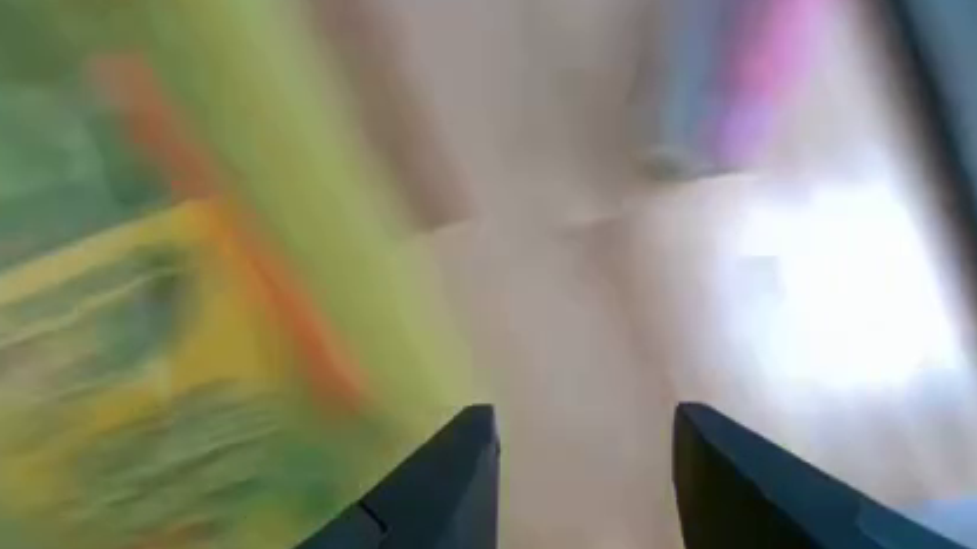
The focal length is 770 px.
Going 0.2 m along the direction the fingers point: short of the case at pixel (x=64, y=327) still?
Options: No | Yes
No
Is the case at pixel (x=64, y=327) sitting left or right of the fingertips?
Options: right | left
left
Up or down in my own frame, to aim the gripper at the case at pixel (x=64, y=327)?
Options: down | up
down
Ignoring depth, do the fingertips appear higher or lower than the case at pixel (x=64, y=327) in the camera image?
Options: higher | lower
lower
